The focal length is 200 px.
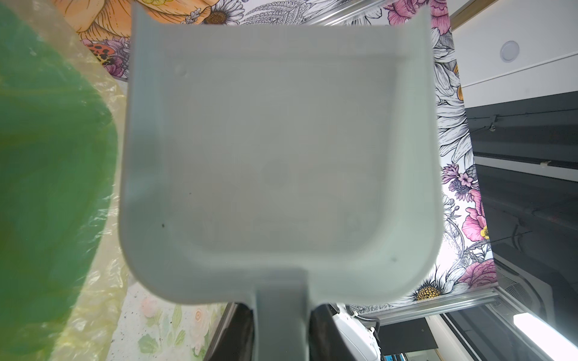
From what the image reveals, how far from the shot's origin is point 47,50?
14.1 centimetres

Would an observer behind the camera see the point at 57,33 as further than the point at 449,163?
No

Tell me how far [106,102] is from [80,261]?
118 mm

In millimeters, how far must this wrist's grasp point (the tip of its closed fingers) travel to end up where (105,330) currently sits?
128

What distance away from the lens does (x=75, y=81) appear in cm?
15.6

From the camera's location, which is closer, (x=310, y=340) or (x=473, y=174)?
(x=310, y=340)

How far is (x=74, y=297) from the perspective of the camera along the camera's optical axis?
115 millimetres

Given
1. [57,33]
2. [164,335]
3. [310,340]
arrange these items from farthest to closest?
1. [164,335]
2. [57,33]
3. [310,340]

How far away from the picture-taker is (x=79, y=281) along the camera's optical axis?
4.74 inches

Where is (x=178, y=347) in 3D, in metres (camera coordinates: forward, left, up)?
(0.467, 0.237, -0.373)

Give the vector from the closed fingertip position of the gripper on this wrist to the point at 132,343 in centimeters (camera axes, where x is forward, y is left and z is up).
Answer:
(28.5, 27.8, -24.6)

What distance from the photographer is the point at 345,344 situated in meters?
0.063

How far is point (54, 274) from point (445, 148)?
0.875m

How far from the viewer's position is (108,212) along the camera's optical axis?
0.145m

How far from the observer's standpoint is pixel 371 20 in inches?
25.32

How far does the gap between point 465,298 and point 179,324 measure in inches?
38.21

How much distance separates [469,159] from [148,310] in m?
0.980

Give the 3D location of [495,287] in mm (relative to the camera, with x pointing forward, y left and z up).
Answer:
(738, -775, -387)

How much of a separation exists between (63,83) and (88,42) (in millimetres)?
384

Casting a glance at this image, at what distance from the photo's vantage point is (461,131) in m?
0.654

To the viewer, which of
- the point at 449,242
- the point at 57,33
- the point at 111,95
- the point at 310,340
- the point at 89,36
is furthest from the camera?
the point at 449,242

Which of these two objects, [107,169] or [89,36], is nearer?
[107,169]

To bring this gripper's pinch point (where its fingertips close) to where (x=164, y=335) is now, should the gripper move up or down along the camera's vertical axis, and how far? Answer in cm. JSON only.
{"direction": "down", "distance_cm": 27.8}

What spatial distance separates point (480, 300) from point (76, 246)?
1.113 m

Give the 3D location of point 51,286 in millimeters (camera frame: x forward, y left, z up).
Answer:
(113, 128, -59)

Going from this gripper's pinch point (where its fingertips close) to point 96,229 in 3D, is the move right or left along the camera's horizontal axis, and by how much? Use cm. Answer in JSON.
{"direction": "left", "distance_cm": 12.4}

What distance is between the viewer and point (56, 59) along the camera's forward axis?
0.145 meters
